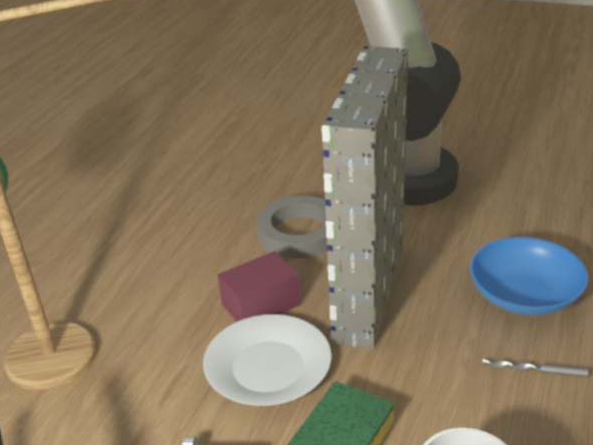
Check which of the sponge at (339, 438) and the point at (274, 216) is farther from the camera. the point at (274, 216)
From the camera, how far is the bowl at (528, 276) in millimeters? 991 millimeters
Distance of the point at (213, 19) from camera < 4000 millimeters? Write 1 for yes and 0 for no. 1
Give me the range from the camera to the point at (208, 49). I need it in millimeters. 1641 millimeters
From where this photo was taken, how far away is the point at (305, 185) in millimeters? 1199 millimeters
